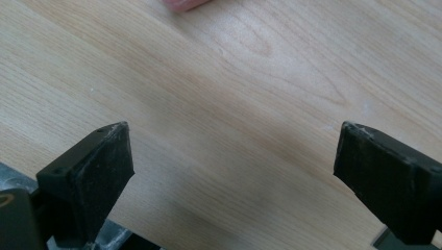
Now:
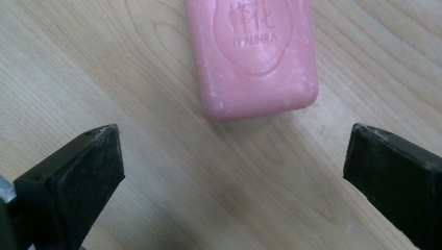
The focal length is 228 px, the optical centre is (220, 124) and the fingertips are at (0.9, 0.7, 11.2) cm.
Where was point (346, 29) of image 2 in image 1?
out of view
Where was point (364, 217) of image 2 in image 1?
[379, 91]
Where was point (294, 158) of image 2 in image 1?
[281, 42]
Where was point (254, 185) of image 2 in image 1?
[247, 86]
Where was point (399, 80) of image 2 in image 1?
out of view
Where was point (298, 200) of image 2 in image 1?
[299, 90]
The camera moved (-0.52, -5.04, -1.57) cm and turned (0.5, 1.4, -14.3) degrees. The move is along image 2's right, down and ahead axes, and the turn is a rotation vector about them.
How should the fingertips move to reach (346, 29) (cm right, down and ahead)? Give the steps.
Match in image 1: out of view, so can't triangulate
Estimated depth ≈ 11.9 cm
Right of the camera = (x − centre x) × depth ÷ focal length = (346 − 220) × 11.9 ÷ 228 = 6.6 cm
Down from the camera = (y − centre y) × depth ÷ focal length = (29 − 124) × 11.9 ÷ 228 = -5.0 cm
Offset = (right, down, depth) − fingertips = (6.6, -5.0, 11.9) − (0.9, 0.7, 11.2) = (5.7, -5.7, 0.7) cm
Between the fingers? no
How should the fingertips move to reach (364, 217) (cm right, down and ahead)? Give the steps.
Match in image 1: (379, 91)
Lens distortion: small
Corrected for the turn = (379, 91) rotated by (-0.5, -1.4, 14.3) degrees = (374, 132)
Shift in y = 132 − 217 = -85 px
Pixels from centre = 132 − 124 = 8 px
Depth = (focal length × move down − pixels from centre × move ahead) ÷ shift = (228 × (-5.04) − 8 × (-1.57)) ÷ (-85) = (-1149.12 − (-12.56)) ÷ (-85) = -1136.56 ÷ (-85) = 13.4 cm
Right of the camera = (x − centre x) × depth ÷ focal length = (364 − 220) × 13.4 ÷ 228 = 8.5 cm
Down from the camera = (y − centre y) × depth ÷ focal length = (217 − 124) × 13.4 ÷ 228 = 5.5 cm
Offset = (right, down, depth) − fingertips = (8.5, 5.5, 13.4) − (0.9, 0.7, 11.2) = (7.6, 4.8, 2.2) cm
Between the fingers? no
